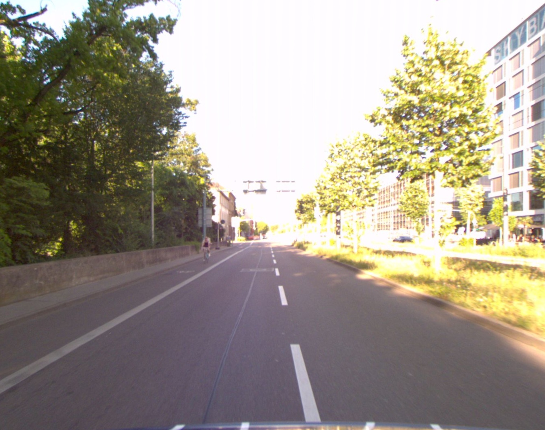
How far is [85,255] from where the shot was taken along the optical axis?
13341mm

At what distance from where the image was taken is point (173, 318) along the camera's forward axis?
7.42 m

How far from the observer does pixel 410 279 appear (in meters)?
9.99

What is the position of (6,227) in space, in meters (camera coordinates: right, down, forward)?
(-6.78, 0.32, 8.90)

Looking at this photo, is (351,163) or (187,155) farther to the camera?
(187,155)

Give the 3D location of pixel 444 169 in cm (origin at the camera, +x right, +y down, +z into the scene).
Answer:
(495, -128, 1123)

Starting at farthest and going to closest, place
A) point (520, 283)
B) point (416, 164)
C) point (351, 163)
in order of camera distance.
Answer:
1. point (351, 163)
2. point (416, 164)
3. point (520, 283)

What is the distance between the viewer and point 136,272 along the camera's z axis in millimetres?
15195

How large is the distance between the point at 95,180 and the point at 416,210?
3479 centimetres

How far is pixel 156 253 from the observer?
1810 centimetres

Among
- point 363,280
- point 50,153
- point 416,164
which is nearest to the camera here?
point 416,164

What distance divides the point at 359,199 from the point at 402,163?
10.7m

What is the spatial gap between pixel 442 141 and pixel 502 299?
4.90 metres

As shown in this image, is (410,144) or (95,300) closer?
(95,300)

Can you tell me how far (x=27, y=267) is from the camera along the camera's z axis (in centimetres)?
997

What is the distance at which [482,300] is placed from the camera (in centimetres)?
741

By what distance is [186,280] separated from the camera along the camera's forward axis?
1369cm

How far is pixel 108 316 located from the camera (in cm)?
757

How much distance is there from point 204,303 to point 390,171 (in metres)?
7.03

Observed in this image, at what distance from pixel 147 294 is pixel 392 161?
835 centimetres

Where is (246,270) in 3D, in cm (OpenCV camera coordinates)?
(-126, 258, 1684)

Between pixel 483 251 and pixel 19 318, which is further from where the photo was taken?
pixel 483 251

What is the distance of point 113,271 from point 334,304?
8.47 metres
